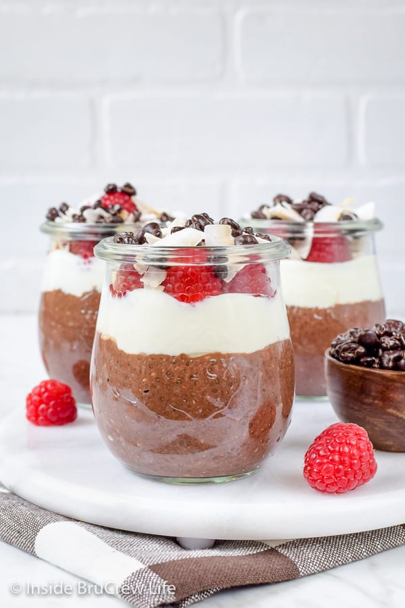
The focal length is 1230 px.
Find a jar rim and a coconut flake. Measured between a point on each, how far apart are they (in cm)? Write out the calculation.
Jar rim: pixel (189, 252), depth ≈ 40.5 cm
Coconut flake: pixel (181, 238), depth ≈ 41.2 cm
Difference in the image plane ≈ 0.6 cm
Depth difference = 41.2 - 40.5 = 0.7 cm
Distance = √(difference in the image plane² + depth difference²) = √(0.6² + 0.7²) = 0.9 cm
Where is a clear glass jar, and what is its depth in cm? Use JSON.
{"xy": [192, 361], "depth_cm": 40.8}
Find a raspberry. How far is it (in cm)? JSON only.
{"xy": [339, 459], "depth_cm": 41.0}
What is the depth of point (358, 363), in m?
0.453
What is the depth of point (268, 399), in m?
0.422
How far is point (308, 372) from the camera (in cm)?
52.3
